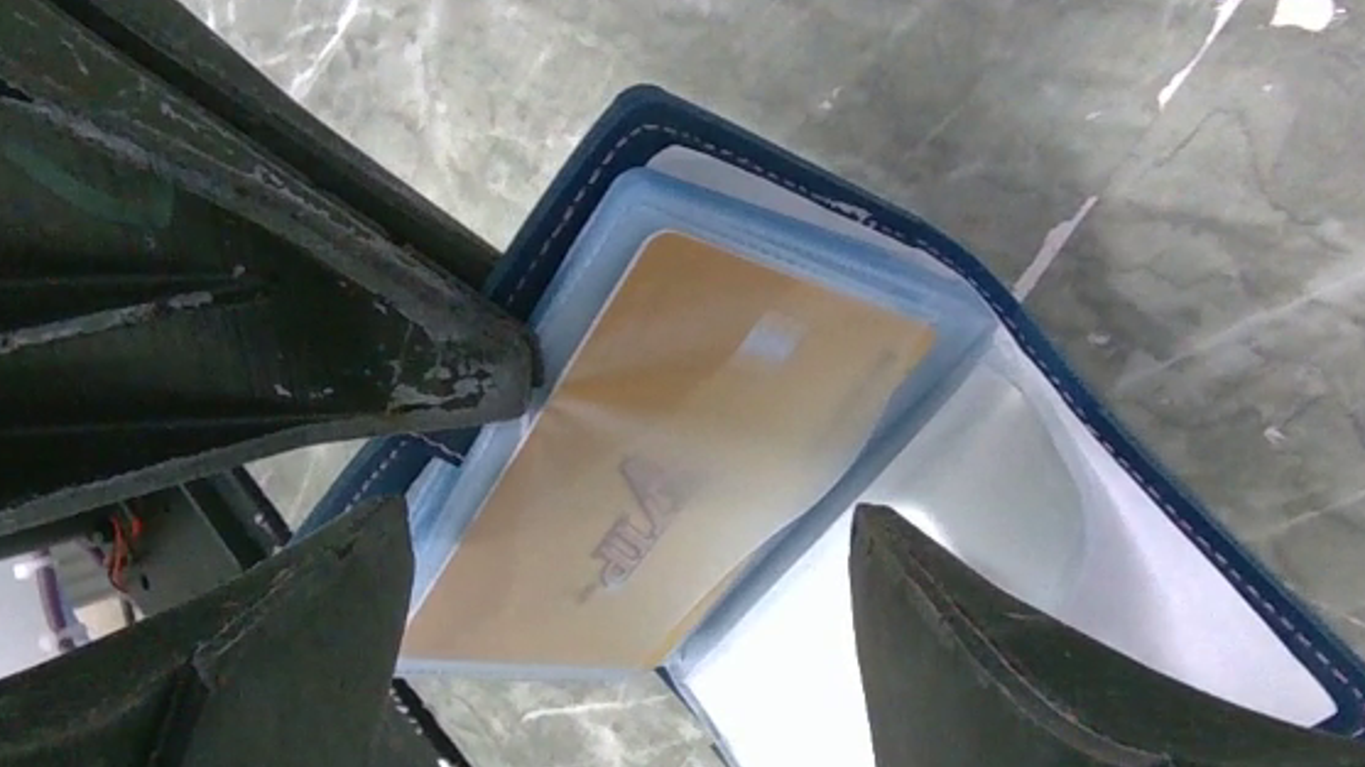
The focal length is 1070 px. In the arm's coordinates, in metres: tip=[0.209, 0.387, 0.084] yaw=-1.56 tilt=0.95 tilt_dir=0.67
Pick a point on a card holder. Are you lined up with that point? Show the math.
Card holder: pixel (996, 457)
Going straight down, the gripper lands at: (756, 480)
Error right in the picture ≈ 0.029 m
Error up in the picture ≈ 0.003 m
Picture right, in the arm's axes = (cos(yaw), sin(yaw)) = (cos(-1.56), sin(-1.56)) = (0.011, -1.000)
Picture up, in the arm's axes = (-sin(yaw), cos(yaw)) = (1.000, 0.011)
Move = error right · picture right + error up · picture up = 0.029 · (0.011, -1.000) + 0.003 · (1.000, 0.011) = (0.003, -0.029) m
Goal = tip + move = (0.209, 0.387) + (0.003, -0.029) = (0.212, 0.358) m
Length of the move = √(0.003² + (-0.029)²) = 0.029 m
Lined up (within 0.02 m)? 0.029 ≥ 0.02, so no
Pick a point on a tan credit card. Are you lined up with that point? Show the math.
Tan credit card: pixel (736, 371)
Going straight down, the gripper lands at: (756, 480)
Error right in the picture ≈ 0.006 m
Error up in the picture ≈ 0.020 m
Picture right, in the arm's axes = (cos(yaw), sin(yaw)) = (cos(-1.56), sin(-1.56)) = (0.011, -1.000)
Picture up, in the arm's axes = (-sin(yaw), cos(yaw)) = (1.000, 0.011)
Move = error right · picture right + error up · picture up = 0.006 · (0.011, -1.000) + 0.020 · (1.000, 0.011) = (0.020, -0.006) m
Goal = tip + move = (0.209, 0.387) + (0.020, -0.006) = (0.229, 0.381) m
Length of the move = √(0.020² + (-0.006)²) = 0.021 m
Lined up (within 0.02 m)? 0.021 ≥ 0.02, so no
